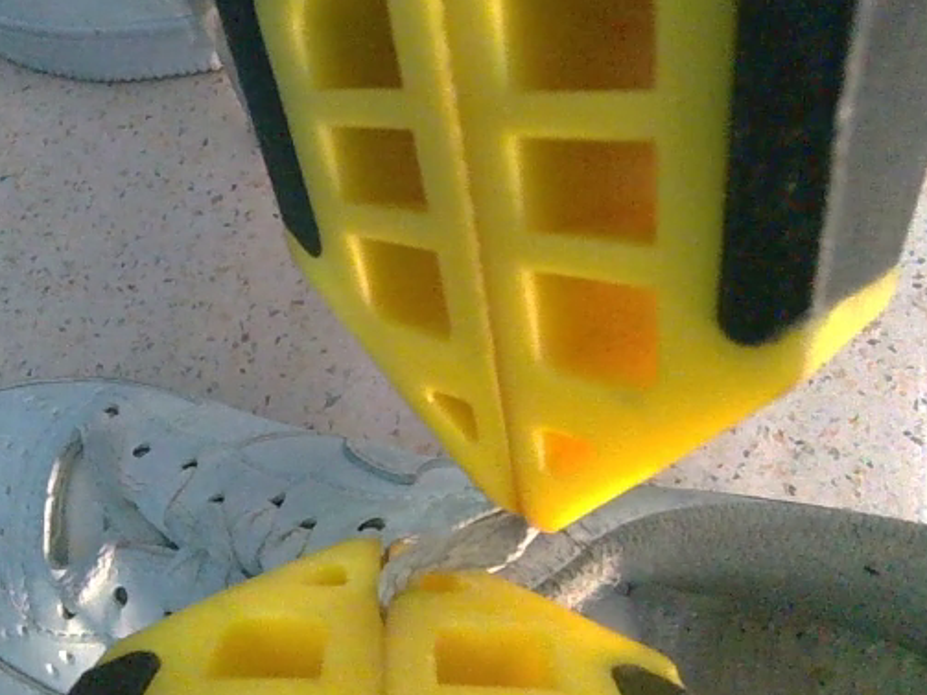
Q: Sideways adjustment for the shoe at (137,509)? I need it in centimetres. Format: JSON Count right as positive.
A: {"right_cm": -5.1}
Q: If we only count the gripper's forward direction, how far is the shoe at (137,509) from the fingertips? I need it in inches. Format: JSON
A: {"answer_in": 1.8}
